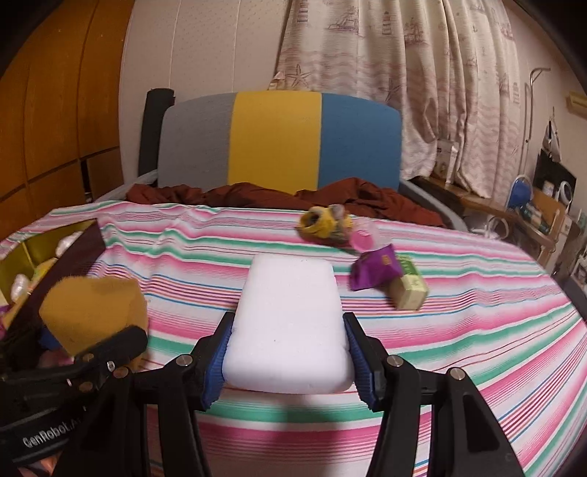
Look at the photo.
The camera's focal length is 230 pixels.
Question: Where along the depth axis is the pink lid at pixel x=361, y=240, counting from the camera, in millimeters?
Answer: 293

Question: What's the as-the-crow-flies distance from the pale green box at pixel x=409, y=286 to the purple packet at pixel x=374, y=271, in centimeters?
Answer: 4.3

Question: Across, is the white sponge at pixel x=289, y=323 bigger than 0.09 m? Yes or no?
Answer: no

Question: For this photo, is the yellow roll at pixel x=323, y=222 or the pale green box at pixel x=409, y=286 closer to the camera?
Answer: pale green box

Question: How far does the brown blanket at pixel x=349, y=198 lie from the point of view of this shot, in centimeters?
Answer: 54.7

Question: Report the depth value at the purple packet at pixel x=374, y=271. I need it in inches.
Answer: 9.3

